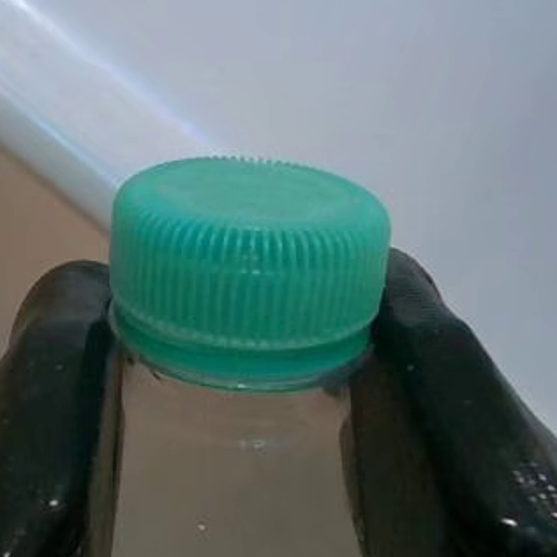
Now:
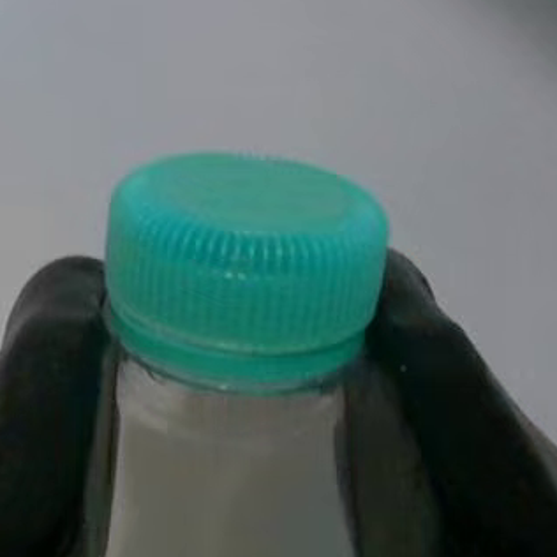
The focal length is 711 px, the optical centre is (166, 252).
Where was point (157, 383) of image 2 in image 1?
moved
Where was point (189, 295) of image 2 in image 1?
moved
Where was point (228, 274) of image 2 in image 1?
moved
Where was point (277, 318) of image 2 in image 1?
moved
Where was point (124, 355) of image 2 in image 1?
moved
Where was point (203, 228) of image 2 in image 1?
moved
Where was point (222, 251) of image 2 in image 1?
moved
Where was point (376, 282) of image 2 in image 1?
on the gripper
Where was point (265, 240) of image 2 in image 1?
moved
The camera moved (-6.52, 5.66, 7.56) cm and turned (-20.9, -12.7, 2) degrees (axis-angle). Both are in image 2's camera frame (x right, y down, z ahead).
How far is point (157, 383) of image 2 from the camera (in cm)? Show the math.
In image 1: it moved, so can't triangulate
Estimated depth ≈ 7.5 cm
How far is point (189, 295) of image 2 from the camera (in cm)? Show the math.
In image 1: it moved, so can't triangulate
Estimated depth ≈ 6.9 cm
